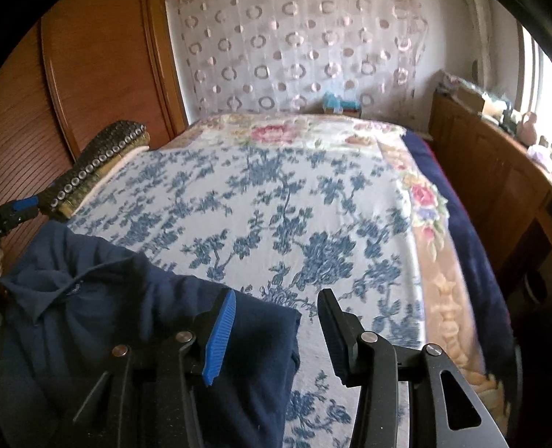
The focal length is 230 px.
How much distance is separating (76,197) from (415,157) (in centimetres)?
123.4

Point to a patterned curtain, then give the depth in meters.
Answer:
(296, 51), 1.551 meters

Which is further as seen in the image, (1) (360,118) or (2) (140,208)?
(1) (360,118)

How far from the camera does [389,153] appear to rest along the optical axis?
95.7 centimetres

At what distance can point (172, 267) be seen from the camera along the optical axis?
9.35 inches

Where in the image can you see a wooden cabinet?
(497,193)

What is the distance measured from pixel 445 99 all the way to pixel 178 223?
1.998m

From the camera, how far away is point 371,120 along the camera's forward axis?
5.787ft

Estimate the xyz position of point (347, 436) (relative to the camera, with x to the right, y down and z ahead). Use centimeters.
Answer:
(5.0, 14.3, 10.4)

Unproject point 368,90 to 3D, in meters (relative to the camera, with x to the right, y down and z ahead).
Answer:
(0.759, -1.123, 1.618)

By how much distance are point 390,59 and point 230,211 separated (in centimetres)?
195.3

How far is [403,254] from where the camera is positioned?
0.233 meters

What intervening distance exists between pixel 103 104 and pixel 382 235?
120.3 centimetres

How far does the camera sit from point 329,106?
66.45 inches

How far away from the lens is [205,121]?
1.410 meters

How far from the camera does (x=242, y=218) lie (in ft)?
0.967

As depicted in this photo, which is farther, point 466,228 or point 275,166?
point 466,228

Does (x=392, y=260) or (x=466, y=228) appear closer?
(x=392, y=260)

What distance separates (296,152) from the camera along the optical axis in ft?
1.373
